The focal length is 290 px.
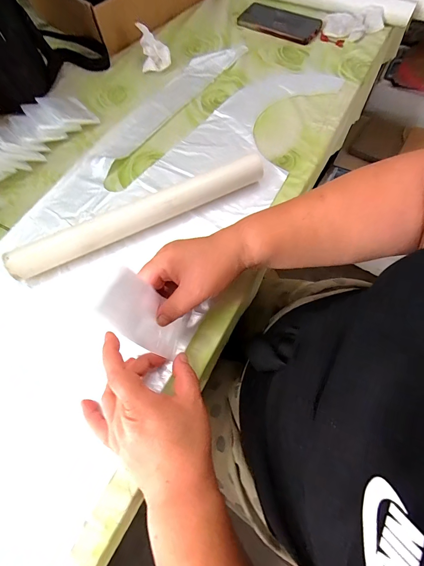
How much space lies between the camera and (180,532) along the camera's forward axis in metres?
0.22

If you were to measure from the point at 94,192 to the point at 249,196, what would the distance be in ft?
0.76

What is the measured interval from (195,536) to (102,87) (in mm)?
649

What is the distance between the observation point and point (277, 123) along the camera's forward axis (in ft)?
1.56

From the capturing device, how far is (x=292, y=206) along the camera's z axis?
30.7 centimetres

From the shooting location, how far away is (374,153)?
0.87 m

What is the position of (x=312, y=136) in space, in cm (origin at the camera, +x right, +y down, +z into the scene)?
(16.3, -23.8, 47.1)

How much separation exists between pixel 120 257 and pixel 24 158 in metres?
0.22

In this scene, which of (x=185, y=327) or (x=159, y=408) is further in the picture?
(x=185, y=327)

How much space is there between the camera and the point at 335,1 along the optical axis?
1.933ft

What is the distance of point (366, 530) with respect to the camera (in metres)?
0.14

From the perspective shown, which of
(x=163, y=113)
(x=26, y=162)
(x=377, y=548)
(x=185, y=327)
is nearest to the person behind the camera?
(x=377, y=548)

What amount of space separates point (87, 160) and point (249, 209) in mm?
266

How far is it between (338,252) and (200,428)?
22.4 cm

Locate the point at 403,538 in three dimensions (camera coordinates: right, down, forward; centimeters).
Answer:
(8.7, 11.6, 13.1)

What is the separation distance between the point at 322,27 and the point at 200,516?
802mm

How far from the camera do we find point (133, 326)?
276 mm

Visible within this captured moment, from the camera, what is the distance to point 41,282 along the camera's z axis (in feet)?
1.25

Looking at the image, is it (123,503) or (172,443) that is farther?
(123,503)

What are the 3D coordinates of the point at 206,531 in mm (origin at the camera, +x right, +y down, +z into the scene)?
(-4, 192, 224)

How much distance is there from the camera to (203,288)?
0.29m

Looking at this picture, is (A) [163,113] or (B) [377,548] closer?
(B) [377,548]

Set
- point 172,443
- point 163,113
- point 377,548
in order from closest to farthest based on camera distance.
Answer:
point 377,548 → point 172,443 → point 163,113
